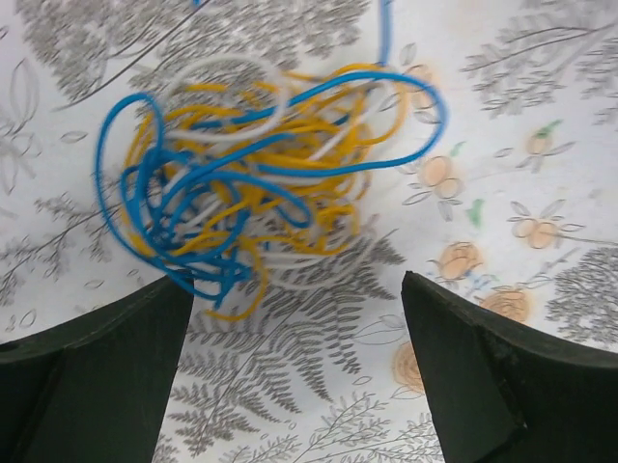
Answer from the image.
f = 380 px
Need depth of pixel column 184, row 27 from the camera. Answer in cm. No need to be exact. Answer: 13 cm.
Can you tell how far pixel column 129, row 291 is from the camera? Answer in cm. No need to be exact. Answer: 16 cm.
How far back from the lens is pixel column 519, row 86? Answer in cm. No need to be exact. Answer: 14 cm.
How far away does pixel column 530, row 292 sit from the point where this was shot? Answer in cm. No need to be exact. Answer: 18 cm.
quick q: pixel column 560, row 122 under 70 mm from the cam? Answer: No.
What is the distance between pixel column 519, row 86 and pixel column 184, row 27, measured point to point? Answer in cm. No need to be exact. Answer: 12 cm.
